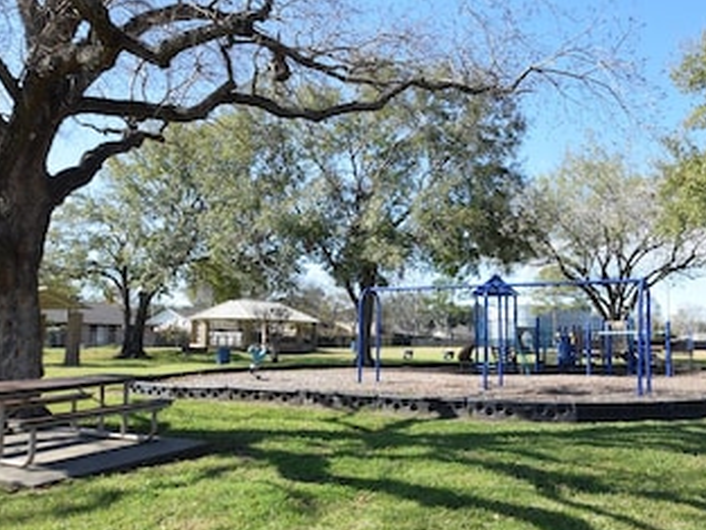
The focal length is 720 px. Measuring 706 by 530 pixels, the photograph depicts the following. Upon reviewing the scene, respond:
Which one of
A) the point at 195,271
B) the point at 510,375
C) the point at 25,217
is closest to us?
the point at 25,217

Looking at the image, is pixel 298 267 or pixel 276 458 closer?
pixel 276 458

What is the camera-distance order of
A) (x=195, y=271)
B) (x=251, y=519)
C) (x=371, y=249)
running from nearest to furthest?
(x=251, y=519)
(x=371, y=249)
(x=195, y=271)

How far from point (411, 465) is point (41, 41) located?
6.41 m

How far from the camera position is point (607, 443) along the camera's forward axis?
7.88m

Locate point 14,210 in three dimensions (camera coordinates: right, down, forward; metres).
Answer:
(-4.20, -0.68, 10.15)

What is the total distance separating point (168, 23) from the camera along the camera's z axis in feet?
30.6

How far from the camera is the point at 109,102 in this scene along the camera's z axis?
10872mm

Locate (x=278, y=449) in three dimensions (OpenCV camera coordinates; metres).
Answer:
(-0.76, 2.02, 8.08)

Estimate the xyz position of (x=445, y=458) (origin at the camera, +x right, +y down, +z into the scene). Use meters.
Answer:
(0.96, 1.98, 7.23)

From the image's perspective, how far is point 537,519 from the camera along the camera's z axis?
5.02 metres

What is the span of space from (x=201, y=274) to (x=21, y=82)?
999 inches

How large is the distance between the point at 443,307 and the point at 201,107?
46.5 m

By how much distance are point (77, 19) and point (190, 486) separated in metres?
5.69

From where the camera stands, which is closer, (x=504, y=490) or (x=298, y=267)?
(x=504, y=490)

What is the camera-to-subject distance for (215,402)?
13.1 meters

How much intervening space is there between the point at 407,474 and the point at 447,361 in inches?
841

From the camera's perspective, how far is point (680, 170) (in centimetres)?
1800

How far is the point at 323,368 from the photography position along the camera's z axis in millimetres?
22995

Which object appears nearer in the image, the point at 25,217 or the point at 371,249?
the point at 25,217

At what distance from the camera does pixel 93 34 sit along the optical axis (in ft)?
29.5

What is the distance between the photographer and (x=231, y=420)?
10574 mm

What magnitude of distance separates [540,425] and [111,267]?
28.1m
